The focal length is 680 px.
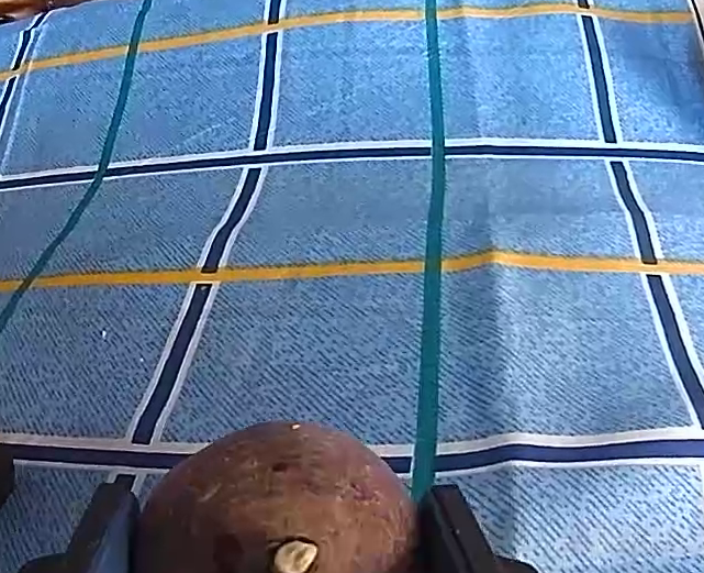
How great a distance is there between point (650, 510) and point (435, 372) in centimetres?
7.1

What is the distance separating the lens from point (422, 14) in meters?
0.310

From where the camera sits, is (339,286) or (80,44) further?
(80,44)

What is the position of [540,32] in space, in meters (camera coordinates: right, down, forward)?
(0.091, -0.120, 0.296)

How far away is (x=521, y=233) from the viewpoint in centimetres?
23.0

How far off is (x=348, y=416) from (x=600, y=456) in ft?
0.220

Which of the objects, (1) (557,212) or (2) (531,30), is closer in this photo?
(1) (557,212)

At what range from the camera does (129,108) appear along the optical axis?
0.317 meters

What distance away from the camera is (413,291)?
21.4cm

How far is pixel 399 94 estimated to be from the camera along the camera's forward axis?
11.71 inches

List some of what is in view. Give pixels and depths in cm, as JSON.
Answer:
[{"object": "brown round fruit", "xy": [279, 571], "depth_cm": 8.6}]

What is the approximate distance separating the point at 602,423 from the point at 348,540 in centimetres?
9.7

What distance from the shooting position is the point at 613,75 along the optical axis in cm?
28.5

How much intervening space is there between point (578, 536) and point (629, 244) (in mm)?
119

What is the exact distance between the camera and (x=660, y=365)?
0.180m

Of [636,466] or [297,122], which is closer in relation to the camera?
[636,466]

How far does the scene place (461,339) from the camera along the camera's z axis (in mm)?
195

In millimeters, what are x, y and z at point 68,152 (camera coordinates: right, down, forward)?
(-138, -68, 309)
